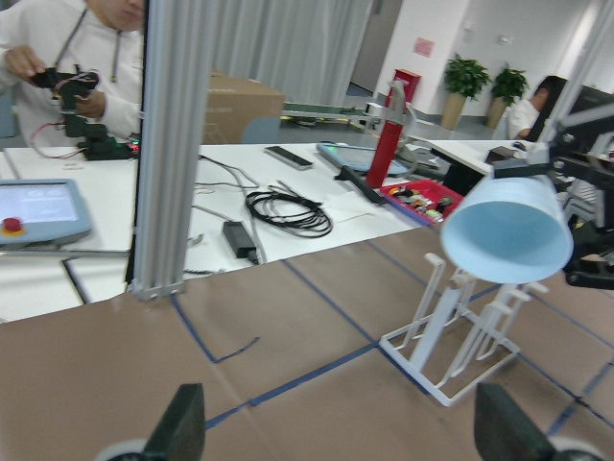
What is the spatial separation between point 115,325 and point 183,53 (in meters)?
0.35

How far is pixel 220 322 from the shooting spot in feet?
2.10

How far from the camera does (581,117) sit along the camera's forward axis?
0.34 meters

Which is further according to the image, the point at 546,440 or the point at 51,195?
the point at 51,195

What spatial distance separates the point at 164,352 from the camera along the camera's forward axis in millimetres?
566

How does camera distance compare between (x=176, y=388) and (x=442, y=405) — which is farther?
(x=442, y=405)

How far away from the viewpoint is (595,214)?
0.36 m

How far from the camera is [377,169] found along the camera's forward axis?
1442mm

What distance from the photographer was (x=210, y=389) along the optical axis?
1.768ft

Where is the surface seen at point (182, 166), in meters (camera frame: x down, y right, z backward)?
(-0.081, -0.155, -0.545)

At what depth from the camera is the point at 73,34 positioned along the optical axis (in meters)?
1.31

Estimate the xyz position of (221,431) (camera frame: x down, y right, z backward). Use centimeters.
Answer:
(22.2, -9.8, -49.6)

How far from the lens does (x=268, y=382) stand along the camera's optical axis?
22.49 inches

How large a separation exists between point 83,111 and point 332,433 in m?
1.12

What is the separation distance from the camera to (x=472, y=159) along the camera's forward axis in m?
2.15

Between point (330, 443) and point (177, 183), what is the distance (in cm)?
36.2

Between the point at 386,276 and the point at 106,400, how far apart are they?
545mm

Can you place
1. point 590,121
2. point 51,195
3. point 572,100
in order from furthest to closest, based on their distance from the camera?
1. point 572,100
2. point 51,195
3. point 590,121

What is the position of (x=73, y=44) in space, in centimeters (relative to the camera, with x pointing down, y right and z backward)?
(-55.5, -69.8, -131.3)

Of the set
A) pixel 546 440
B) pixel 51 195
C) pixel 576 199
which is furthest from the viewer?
pixel 51 195

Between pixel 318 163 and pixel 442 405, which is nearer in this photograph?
pixel 442 405

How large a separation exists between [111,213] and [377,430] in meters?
0.69

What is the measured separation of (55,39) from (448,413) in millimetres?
1409
